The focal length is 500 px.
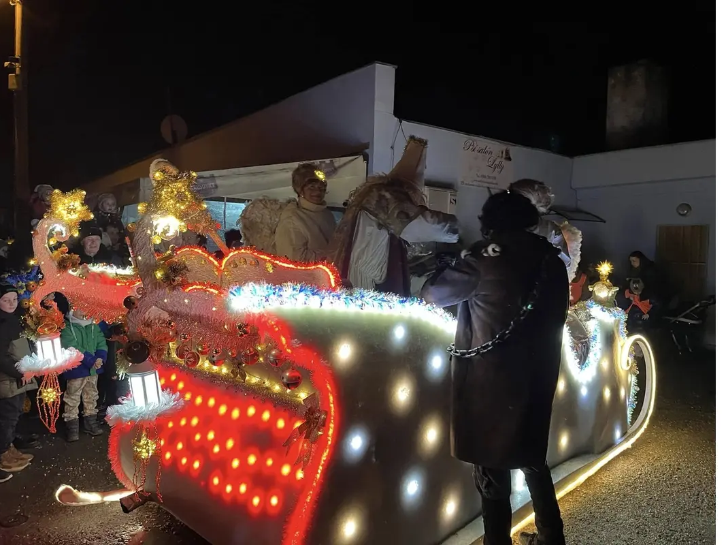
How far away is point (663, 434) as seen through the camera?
359 cm

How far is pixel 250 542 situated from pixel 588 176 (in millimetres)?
3246

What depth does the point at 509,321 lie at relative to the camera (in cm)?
198

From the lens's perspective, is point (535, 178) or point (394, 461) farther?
point (535, 178)

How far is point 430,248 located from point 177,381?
1530mm

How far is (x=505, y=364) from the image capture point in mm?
1983

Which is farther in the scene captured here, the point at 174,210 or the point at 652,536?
the point at 652,536

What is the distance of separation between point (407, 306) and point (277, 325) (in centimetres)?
56

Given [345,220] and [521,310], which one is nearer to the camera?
[521,310]

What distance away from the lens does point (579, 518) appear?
2647 millimetres

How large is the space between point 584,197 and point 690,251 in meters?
0.77

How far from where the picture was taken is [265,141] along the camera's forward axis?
24.0ft

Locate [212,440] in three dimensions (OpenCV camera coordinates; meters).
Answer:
(-0.71, 0.79, 2.35)

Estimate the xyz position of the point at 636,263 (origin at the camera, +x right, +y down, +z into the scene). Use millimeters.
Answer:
(1996, -63, 3695)

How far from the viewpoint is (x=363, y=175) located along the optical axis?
5.40 m

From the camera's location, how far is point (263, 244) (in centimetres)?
308

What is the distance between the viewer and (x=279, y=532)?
1.93 meters

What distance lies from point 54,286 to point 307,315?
1224 mm

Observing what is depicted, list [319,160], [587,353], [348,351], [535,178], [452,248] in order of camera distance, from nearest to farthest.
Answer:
[348,351], [452,248], [587,353], [535,178], [319,160]

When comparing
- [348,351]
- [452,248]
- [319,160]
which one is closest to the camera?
[348,351]

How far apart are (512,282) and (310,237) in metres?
1.24

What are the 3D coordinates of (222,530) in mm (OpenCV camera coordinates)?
(-643, 1175, 2271)

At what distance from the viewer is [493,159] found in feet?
11.6
